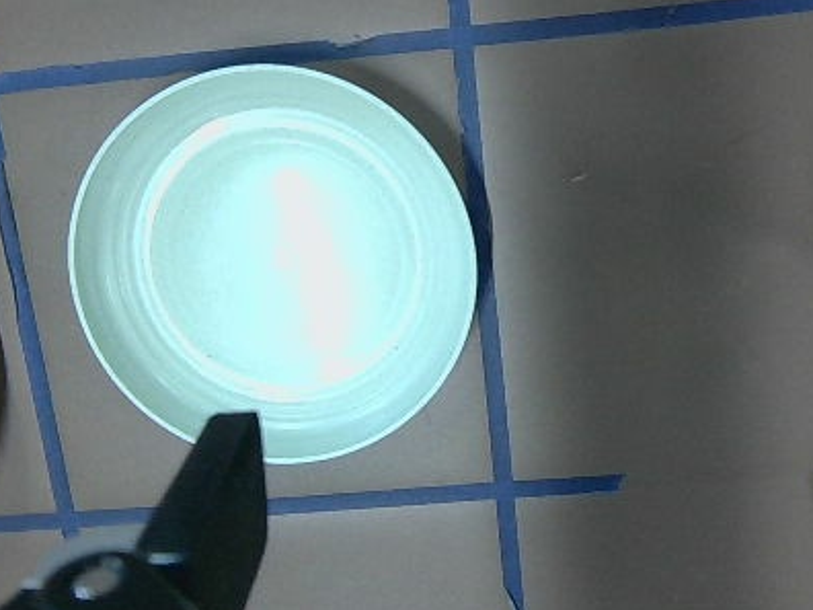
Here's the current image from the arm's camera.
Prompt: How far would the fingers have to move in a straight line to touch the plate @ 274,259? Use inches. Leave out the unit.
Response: 13.2

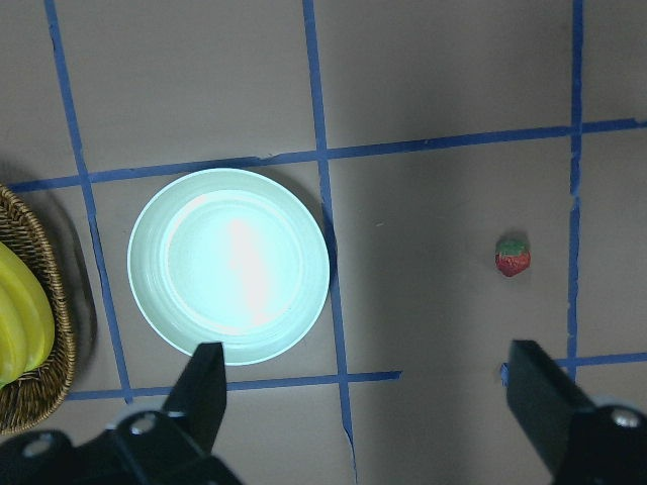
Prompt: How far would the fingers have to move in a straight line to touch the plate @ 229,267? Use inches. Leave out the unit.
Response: 13.1

